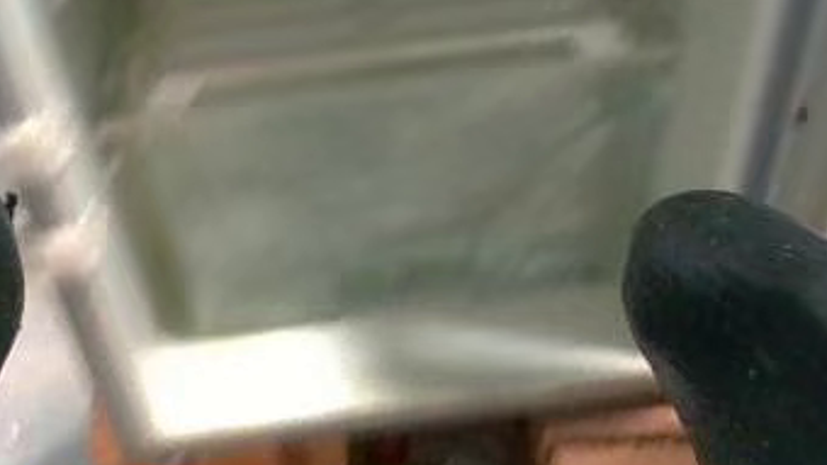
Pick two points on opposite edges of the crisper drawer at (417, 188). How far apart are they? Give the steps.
True size: about 36.7 cm
Edge pixels: (140, 223), (649, 159)
Size in pixels = sqrt((649 - 140)^2 + (223 - 159)^2) = 513 px
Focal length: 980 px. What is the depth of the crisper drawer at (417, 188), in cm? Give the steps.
Distance = focal length * true size / size in pixels = 980 * 36.7 / 513 = 70.1 cm
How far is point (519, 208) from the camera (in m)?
0.728
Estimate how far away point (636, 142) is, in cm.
68.6
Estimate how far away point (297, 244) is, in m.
0.735
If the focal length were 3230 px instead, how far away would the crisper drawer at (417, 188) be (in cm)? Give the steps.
Distance = focal length * true size / size in pixels = 3230 * 36.7 / 513 = 231.1 cm
